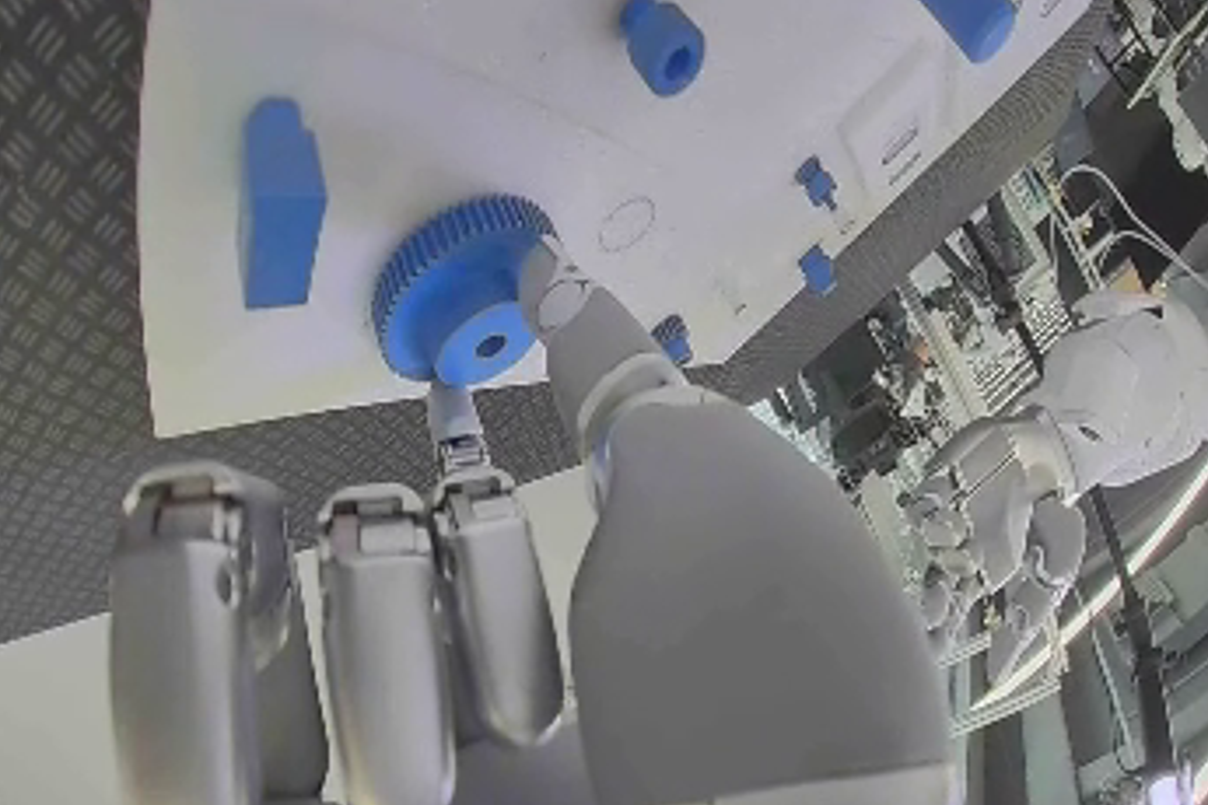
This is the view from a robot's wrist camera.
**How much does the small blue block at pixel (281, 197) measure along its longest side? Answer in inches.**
1.2 inches

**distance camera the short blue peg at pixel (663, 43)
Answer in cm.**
7.4 centimetres

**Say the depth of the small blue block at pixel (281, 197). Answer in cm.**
6.0 centimetres

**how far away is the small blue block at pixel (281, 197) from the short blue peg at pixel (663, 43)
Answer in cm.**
6.9 centimetres

